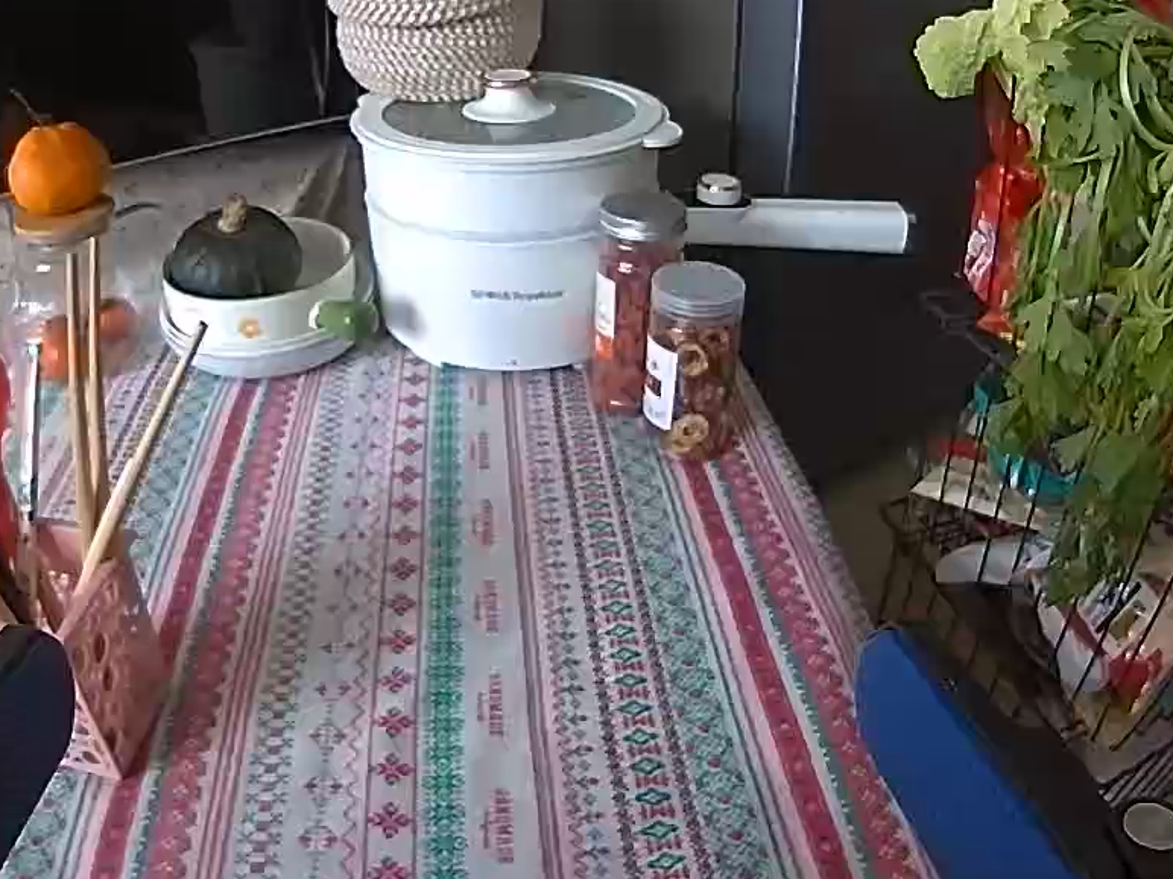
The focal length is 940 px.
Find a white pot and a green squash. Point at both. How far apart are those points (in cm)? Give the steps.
White pot: at (512, 237), depth ≈ 62.7 cm
Green squash: at (239, 267), depth ≈ 67.7 cm
Gap in the image plane ≈ 20.0 cm
Depth gap = 67.7 - 62.7 = 5.0 cm
Straight-line distance = sqrt(gap in the image plane^2 + depth gap^2) = sqrt(20.0^2 + 5.0^2) = 20.6 cm
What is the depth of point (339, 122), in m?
0.929
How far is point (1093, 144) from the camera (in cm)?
31.1
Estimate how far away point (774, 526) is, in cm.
54.3
